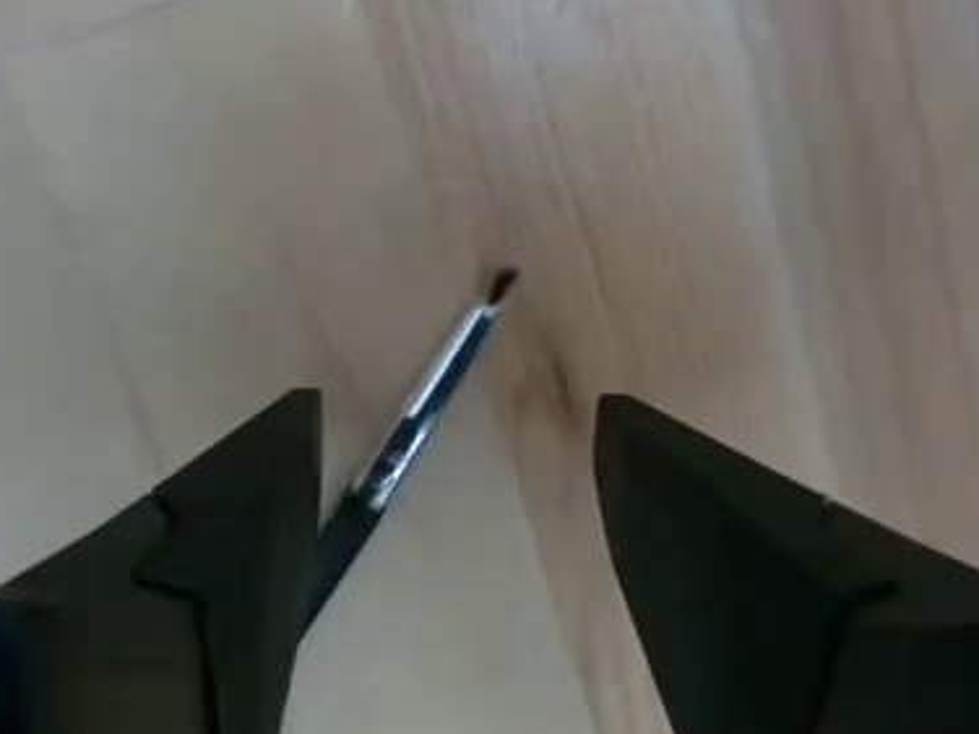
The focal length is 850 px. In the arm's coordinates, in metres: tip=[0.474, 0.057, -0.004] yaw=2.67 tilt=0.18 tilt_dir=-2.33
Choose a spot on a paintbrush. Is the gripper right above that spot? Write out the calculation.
Paintbrush: at (420, 415)
Going straight down, the gripper lands at: (458, 412)
Gap right in the image ≈ -0.005 m
Gap up in the image ≈ 0.001 m
Image right, in the arm's axes = (cos(yaw), sin(yaw)) = (cos(2.67), sin(2.67)) = (-0.891, 0.454)
Image up, in the arm's axes = (-sin(yaw), cos(yaw)) = (-0.454, -0.891)
Move = gap right × image right + gap up × image up = -0.005 × (-0.891, 0.454) + 0.001 × (-0.454, -0.891) = (0.004, -0.003) m
Goal = tip + move = (0.474, 0.057) + (0.004, -0.003) = (0.478, 0.054) m
Distance to move = √(0.004² + (-0.003)²) = 0.005 m
Lined up (within 0.02 m)? 0.005 < 0.02, so yes
